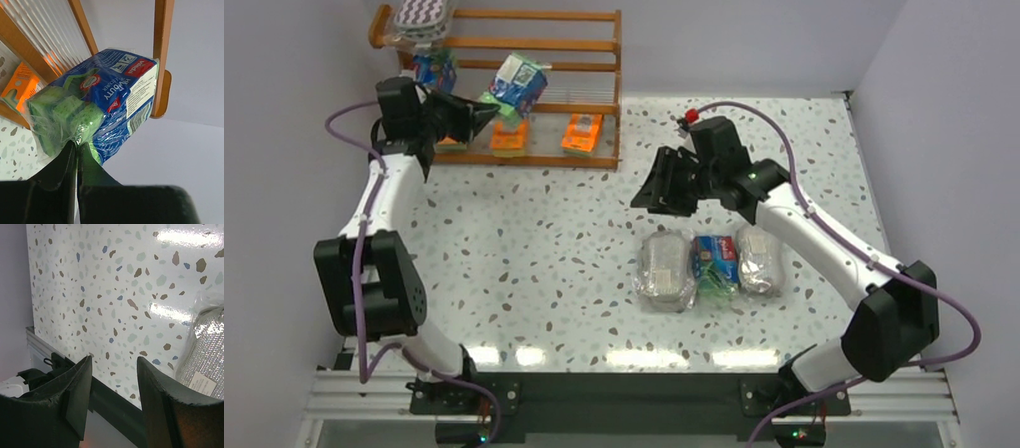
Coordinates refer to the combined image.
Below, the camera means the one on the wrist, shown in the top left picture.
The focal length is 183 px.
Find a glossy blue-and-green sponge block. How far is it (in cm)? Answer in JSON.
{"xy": [99, 98], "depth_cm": 13.9}
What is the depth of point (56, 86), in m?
0.160
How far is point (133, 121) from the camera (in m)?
0.174
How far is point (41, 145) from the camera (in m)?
0.159
